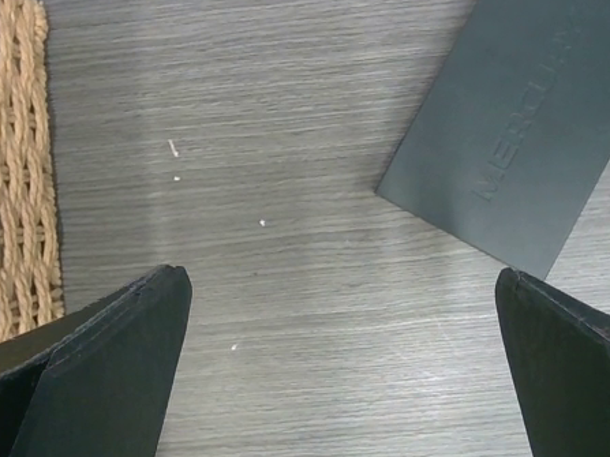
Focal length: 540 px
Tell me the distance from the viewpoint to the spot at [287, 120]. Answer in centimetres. 31
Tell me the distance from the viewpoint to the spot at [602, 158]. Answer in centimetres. 26
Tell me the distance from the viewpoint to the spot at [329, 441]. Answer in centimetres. 31
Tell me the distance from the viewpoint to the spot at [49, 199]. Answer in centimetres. 31
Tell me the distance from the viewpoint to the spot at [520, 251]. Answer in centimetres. 27
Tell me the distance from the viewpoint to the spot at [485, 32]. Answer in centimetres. 27
